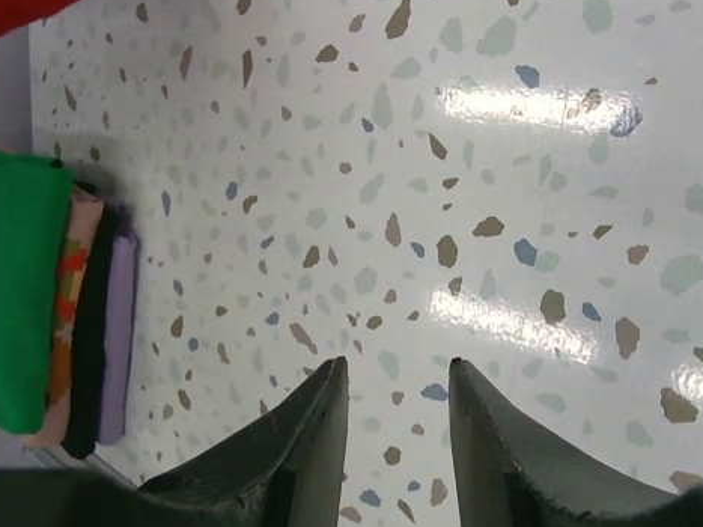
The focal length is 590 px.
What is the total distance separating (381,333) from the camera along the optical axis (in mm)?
385

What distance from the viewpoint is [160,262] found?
1.778ft

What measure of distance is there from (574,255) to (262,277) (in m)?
0.24

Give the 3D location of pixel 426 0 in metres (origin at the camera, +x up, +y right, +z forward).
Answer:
(0.148, 0.043, 0.340)

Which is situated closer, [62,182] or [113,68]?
[62,182]

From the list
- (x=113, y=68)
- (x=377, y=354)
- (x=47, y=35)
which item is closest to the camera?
(x=377, y=354)

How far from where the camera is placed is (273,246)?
0.45 meters

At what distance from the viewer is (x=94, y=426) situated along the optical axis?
590 millimetres

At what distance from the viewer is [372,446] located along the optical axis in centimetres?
40.0

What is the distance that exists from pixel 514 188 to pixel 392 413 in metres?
0.17

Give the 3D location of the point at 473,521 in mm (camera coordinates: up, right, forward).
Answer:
(-44, 21, 97)

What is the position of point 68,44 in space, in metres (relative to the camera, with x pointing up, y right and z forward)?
(0.210, -0.272, 0.606)

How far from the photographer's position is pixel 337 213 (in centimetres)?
39.9

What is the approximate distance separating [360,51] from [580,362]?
227mm

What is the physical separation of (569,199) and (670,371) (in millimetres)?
98

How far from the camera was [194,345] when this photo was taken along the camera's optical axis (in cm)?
52.3

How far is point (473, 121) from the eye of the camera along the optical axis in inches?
12.90

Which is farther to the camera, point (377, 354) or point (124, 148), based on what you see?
point (124, 148)

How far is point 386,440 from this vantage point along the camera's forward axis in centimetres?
39.1

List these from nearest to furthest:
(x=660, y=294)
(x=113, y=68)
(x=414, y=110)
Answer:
(x=660, y=294) → (x=414, y=110) → (x=113, y=68)

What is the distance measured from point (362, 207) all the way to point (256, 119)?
0.12 m

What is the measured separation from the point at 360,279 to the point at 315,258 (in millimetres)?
42

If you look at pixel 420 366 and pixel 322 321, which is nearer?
pixel 420 366
